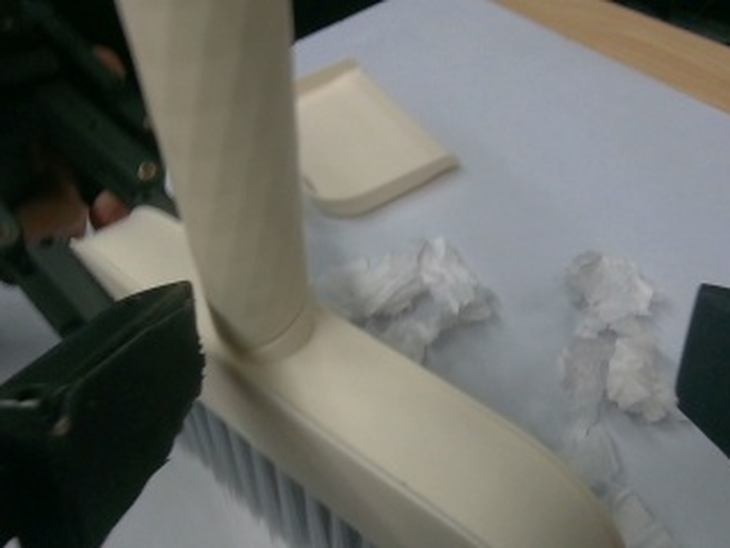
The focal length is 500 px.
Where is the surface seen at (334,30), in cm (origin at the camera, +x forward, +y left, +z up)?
(51.3, 3.1, 25.2)

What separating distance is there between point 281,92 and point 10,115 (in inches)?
5.08

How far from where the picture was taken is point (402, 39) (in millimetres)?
469

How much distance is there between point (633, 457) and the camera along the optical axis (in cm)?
20.5

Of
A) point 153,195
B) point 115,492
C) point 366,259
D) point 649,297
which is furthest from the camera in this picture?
point 366,259

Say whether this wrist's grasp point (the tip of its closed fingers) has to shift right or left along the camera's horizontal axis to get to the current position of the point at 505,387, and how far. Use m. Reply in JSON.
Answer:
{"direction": "right", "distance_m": 0.054}

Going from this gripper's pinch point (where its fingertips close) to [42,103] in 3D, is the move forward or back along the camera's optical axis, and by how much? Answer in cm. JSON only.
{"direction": "forward", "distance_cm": 4.5}

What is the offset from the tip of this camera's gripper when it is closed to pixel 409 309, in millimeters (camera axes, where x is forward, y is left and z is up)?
(151, -10, -12)

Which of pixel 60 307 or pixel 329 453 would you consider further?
pixel 60 307

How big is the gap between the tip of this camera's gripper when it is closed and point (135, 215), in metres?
0.09

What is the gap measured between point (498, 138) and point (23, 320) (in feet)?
1.15

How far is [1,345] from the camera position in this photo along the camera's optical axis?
1.094ft

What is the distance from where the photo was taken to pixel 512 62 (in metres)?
0.41

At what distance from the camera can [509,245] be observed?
0.951 feet

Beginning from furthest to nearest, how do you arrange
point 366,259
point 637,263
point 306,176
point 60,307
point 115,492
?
1. point 306,176
2. point 366,259
3. point 637,263
4. point 60,307
5. point 115,492

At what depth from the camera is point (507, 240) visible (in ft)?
0.96

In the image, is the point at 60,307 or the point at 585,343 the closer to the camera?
the point at 60,307

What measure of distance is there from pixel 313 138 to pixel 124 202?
0.25 m

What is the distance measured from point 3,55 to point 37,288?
80 mm

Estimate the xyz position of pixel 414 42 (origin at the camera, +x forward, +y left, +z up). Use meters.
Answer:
(0.462, -0.047, 0.217)

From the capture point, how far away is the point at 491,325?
0.26 m

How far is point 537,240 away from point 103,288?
23.1 centimetres

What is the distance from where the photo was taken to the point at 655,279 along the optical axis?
10.00 inches

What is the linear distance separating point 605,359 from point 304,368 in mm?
181

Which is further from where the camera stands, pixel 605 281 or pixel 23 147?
pixel 605 281

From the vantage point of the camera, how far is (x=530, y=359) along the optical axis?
0.797ft

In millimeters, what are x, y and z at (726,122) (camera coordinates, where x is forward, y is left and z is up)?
(311, -237, 99)
